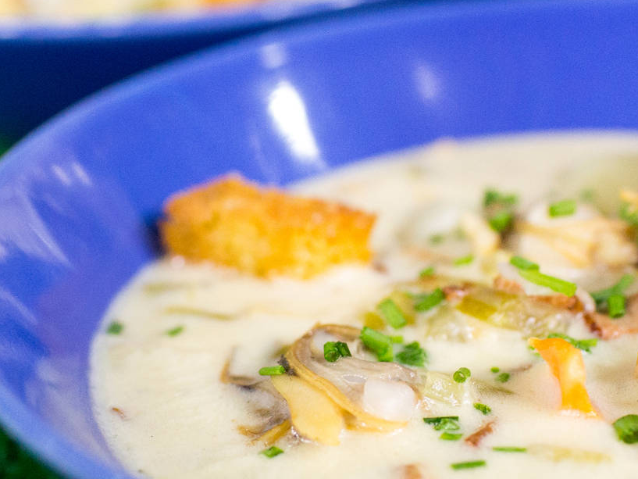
* **the spot at pixel <52, 73> or the crouton at <264, 229> nearer camera:** the crouton at <264, 229>
* **the spot at pixel <415, 404> or the spot at pixel <284, 120> nearer camera:** the spot at pixel <415, 404>
* **the spot at pixel <579, 117> observed depth:** 27.1 centimeters
